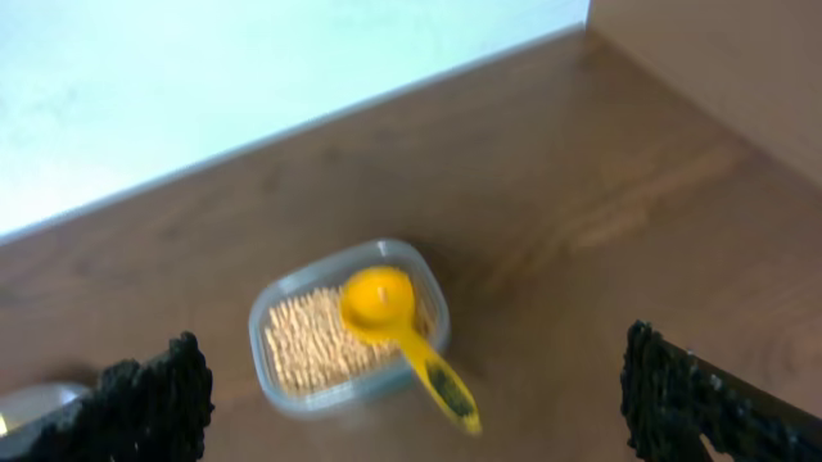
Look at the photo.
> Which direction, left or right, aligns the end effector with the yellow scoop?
left
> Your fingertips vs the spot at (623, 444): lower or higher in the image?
higher
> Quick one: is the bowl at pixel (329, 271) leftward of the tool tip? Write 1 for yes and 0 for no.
1
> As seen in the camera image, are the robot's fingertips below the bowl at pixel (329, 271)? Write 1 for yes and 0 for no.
1
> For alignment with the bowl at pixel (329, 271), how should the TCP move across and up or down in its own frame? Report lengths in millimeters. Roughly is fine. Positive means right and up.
(-72, -120)
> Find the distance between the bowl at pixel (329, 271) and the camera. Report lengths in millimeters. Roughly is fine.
377
